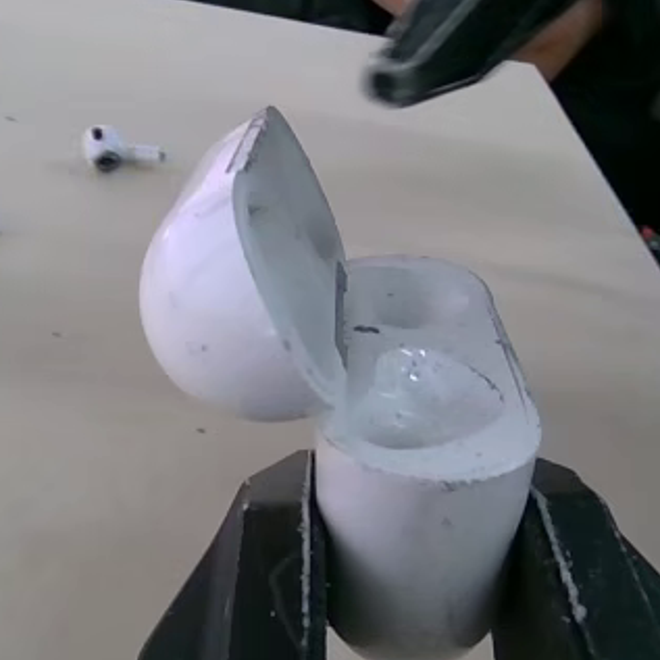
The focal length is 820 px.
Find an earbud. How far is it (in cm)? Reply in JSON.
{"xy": [107, 148], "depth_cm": 29.0}
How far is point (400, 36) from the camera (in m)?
0.096
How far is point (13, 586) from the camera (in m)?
0.147
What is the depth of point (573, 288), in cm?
28.3
